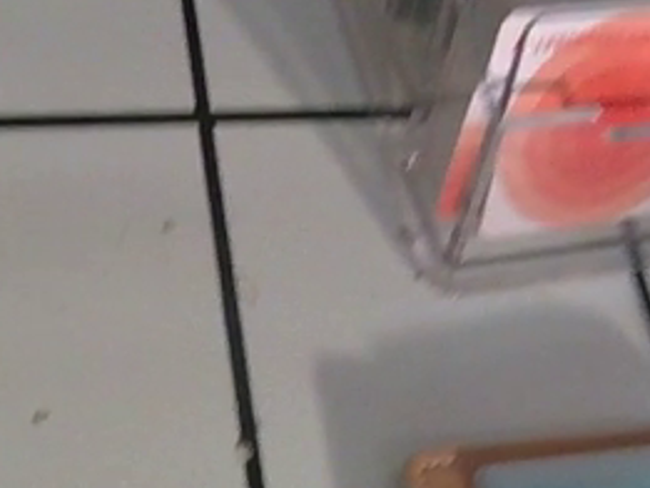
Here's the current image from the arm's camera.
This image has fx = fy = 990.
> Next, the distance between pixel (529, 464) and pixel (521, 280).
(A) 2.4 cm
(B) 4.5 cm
B
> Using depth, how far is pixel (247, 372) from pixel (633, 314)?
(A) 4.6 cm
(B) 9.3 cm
B
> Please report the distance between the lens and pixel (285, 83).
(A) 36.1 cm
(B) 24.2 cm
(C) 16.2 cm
B
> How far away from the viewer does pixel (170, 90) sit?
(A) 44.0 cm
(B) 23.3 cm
B
